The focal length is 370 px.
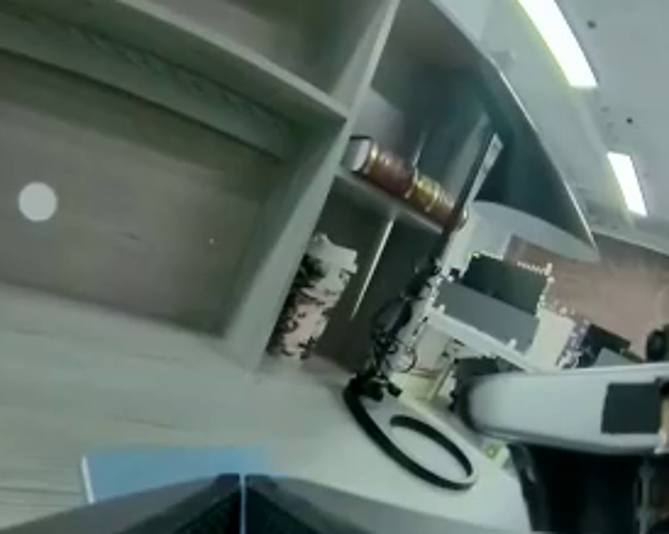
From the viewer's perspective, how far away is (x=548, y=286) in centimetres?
241.6

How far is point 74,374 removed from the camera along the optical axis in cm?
26.1

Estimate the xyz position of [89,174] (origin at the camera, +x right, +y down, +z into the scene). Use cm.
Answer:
(-30.1, -12.4, 39.1)

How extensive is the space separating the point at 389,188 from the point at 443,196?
0.338ft

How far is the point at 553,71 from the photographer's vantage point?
9.025ft

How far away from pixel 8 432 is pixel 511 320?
2.703m

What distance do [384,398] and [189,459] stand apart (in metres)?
0.338

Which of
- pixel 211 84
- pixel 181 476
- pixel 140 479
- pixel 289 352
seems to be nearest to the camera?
pixel 140 479

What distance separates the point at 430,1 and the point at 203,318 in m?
0.555

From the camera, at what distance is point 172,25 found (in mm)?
290

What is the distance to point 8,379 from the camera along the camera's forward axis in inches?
8.07

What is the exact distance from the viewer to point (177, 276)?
0.490m

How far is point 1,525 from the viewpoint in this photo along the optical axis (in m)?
0.107

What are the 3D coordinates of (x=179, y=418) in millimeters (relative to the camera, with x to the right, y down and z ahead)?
(-130, 132, 281)

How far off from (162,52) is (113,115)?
0.333 ft

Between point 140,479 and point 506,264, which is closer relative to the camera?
point 140,479

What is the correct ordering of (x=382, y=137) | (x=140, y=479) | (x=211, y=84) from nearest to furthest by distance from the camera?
(x=140, y=479) < (x=211, y=84) < (x=382, y=137)

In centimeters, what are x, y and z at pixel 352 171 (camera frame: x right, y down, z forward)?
(2.4, -11.4, 44.3)

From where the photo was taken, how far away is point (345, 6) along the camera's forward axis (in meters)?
0.495

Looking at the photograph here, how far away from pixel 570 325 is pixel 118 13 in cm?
268.7

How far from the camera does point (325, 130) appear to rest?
453 mm

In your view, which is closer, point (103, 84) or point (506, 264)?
point (103, 84)

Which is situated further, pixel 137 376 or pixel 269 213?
pixel 269 213
